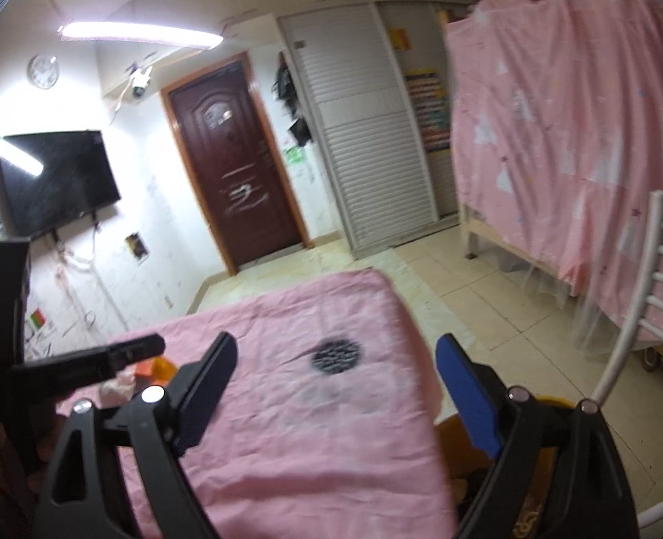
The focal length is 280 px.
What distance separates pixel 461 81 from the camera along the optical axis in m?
1.179

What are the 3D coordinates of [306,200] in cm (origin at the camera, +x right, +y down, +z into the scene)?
(-23.9, -64.1, 256.9)

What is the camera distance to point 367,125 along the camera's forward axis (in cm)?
181.0

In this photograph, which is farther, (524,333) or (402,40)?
(402,40)

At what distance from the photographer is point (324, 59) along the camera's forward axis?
1.573m

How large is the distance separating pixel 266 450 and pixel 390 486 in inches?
4.05

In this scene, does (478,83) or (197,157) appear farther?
(197,157)

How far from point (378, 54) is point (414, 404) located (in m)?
2.210

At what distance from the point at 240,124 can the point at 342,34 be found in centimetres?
128.2

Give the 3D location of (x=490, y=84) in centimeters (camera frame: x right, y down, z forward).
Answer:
(77.6, -90.3, 98.1)

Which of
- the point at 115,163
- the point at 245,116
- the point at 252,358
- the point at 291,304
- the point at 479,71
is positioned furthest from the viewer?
the point at 245,116

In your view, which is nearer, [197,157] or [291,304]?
[291,304]

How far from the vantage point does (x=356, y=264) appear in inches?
84.16

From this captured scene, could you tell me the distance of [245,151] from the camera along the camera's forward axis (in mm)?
2408

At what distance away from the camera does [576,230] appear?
29.44 inches

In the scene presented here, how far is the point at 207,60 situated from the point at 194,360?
2622mm

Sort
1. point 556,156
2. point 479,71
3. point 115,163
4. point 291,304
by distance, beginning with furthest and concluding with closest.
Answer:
point 115,163 → point 479,71 → point 556,156 → point 291,304

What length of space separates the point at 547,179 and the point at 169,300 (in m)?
2.489

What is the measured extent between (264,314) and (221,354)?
0.288 meters

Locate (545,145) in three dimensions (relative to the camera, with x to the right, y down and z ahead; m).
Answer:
(0.908, -0.522, 0.842)

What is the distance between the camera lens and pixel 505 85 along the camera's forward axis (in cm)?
90.0

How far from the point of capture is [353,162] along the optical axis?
1909mm

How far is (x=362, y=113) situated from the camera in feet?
5.811
